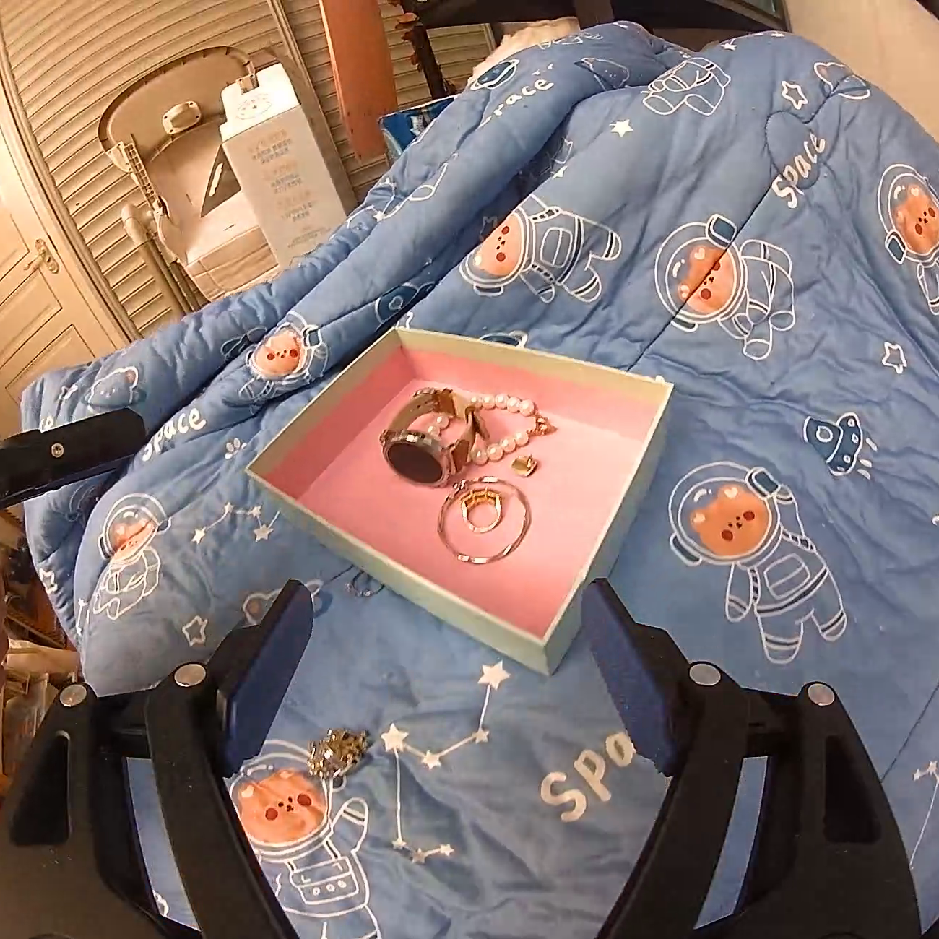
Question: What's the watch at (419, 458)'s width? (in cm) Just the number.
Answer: 6.4

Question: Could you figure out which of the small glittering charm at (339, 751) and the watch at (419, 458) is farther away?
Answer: watch

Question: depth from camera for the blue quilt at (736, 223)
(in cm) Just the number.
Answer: 20.9

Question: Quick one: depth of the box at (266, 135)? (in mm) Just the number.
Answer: 410

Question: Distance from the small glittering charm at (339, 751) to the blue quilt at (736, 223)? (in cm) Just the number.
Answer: 37.5

